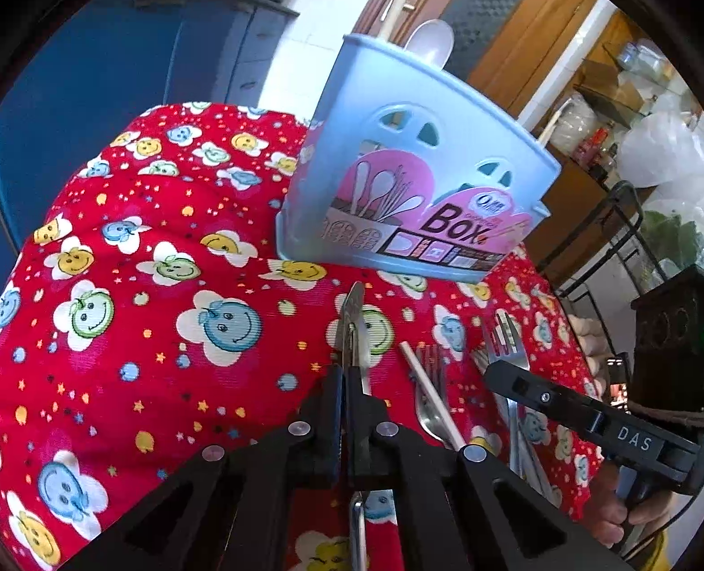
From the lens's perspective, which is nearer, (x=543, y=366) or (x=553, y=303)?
(x=543, y=366)

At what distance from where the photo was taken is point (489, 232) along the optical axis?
176mm

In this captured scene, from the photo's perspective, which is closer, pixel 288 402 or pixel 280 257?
pixel 288 402

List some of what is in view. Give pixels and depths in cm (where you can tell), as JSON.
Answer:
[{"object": "flat steel utensil", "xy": [352, 317], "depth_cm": 14.6}, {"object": "light blue utensil box", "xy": [423, 172], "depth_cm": 13.0}, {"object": "black metal rack", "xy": [622, 217]}, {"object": "red smiley-print cloth", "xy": [149, 353], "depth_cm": 9.5}]

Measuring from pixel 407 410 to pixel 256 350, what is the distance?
8.5cm

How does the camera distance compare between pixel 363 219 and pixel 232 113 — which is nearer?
pixel 363 219

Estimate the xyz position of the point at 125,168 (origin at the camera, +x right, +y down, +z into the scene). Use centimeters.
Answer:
(-19.9, -10.8, 16.9)

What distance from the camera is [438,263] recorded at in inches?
7.75

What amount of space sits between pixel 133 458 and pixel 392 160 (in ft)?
0.577

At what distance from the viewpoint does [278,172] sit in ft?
0.769

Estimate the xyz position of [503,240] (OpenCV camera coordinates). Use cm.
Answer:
(11.7, -3.6, 19.2)

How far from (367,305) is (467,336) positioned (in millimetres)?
89

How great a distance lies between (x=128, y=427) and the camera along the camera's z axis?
75 millimetres

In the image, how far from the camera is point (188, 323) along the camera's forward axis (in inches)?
4.28

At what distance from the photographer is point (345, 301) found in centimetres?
14.9

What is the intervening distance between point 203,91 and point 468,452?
3.117 feet

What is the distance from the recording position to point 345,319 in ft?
0.470

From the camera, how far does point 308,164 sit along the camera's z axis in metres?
0.135
